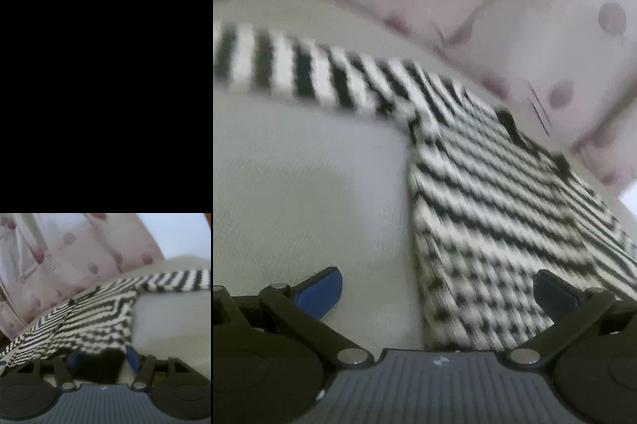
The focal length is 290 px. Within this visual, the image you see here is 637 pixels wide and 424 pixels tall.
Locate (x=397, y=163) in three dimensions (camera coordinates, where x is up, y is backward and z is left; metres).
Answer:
(0.041, -0.250, 0.024)

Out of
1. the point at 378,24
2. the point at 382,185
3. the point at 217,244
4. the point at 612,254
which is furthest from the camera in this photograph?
the point at 378,24

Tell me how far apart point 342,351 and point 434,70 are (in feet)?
1.69

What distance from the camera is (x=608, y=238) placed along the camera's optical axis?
0.45 m

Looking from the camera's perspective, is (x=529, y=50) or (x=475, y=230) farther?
(x=529, y=50)

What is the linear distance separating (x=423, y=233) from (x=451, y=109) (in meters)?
0.24

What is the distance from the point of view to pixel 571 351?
57mm

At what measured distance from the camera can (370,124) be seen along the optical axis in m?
0.27

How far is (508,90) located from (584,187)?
278 millimetres

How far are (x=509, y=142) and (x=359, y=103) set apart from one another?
0.26m

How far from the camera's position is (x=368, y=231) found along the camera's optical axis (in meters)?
0.19

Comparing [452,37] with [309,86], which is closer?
[309,86]

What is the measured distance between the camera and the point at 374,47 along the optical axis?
1.326 ft

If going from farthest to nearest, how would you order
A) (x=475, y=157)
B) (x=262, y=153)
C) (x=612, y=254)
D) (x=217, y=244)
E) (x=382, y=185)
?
1. (x=612, y=254)
2. (x=475, y=157)
3. (x=382, y=185)
4. (x=262, y=153)
5. (x=217, y=244)

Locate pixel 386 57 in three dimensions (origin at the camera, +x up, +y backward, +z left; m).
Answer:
(0.232, -0.399, 0.061)

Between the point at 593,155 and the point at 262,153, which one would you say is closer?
the point at 262,153

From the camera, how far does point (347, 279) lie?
15.8 cm

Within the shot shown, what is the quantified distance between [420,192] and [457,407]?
0.19 m

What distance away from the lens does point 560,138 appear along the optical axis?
69.3 centimetres

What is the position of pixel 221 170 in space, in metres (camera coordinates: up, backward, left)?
(0.024, -0.149, 0.125)

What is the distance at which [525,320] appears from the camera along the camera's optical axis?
20.8 centimetres

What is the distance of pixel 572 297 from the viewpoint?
0.10 meters

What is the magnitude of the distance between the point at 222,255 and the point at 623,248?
59.6 cm
